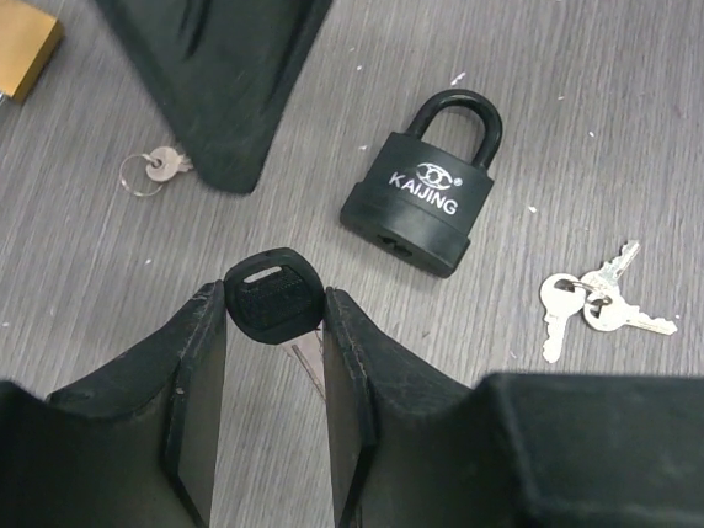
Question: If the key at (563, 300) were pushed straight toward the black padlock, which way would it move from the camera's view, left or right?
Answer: left

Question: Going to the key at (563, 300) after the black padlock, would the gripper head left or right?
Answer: right

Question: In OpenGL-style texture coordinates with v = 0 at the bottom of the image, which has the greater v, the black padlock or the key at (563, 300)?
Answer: the black padlock

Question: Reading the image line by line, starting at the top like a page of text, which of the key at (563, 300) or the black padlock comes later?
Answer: the key

